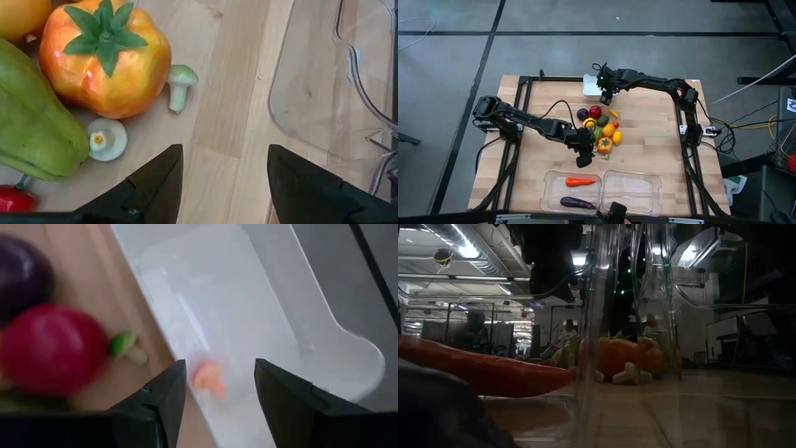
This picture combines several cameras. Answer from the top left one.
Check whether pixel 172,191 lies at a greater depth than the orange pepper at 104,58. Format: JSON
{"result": false}
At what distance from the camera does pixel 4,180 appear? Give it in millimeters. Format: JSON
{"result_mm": 183}
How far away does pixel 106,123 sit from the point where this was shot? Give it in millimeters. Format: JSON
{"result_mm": 193}
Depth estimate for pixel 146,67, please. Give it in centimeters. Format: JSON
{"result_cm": 16.7}
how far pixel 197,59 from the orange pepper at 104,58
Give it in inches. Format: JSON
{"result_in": 4.2}
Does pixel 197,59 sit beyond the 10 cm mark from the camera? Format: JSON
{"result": true}
